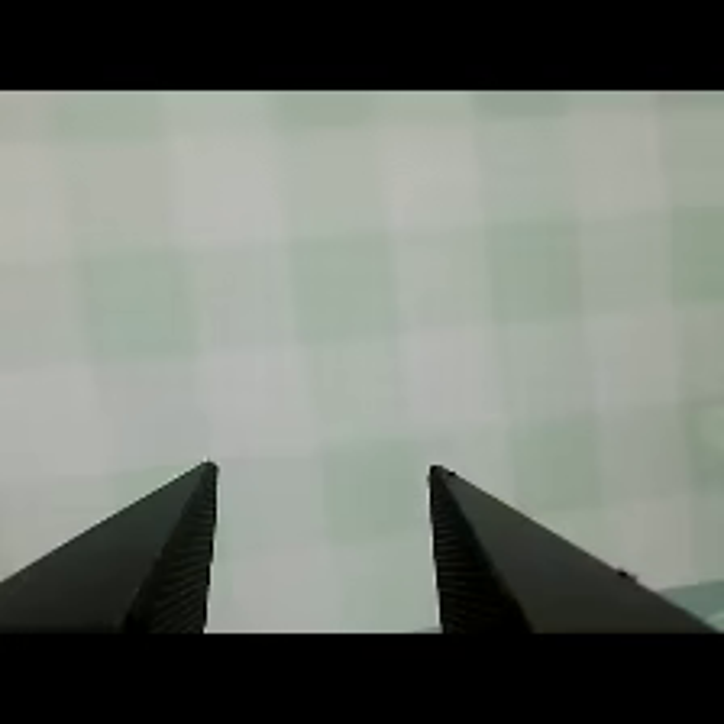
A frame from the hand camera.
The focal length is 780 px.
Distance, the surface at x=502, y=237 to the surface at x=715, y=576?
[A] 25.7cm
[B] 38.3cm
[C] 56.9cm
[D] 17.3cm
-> D
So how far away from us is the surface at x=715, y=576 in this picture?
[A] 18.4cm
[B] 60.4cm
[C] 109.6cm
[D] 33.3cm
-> D
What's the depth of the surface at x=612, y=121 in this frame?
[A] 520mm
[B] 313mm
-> B
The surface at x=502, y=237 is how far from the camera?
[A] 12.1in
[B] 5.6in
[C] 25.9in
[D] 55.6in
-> A
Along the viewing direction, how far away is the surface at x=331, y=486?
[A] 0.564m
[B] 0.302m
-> B
